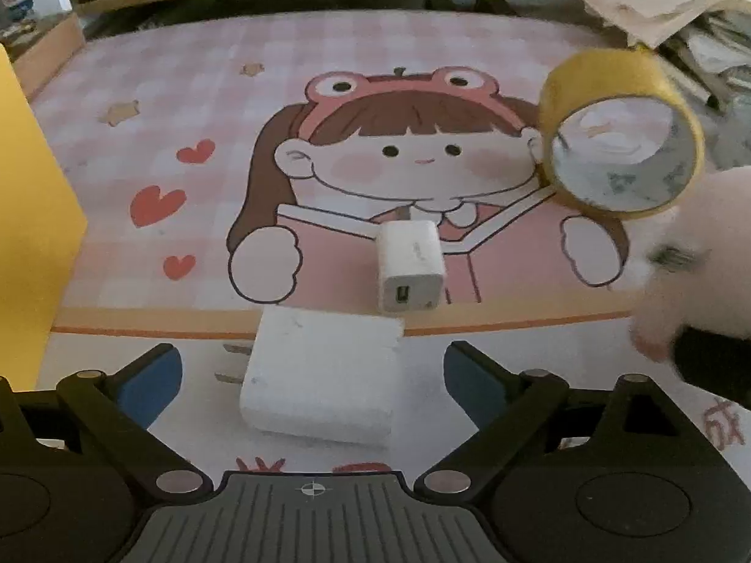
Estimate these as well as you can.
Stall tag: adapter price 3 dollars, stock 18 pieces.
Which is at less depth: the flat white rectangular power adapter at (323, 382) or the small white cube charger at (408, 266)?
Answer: the flat white rectangular power adapter
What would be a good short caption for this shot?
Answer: Two white chargers before the gripper
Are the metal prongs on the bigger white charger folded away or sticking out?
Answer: They are sticking out to the left.
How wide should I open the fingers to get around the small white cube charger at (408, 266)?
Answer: about 26 millimetres
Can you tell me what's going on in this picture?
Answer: A gripper is positioned over a table with a cartoon-girl cover, where two white chargers sit near a roll of yellow tape.
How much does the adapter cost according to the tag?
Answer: 3 dollars
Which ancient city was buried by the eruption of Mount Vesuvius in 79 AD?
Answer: Pompeii was buried by that eruption.
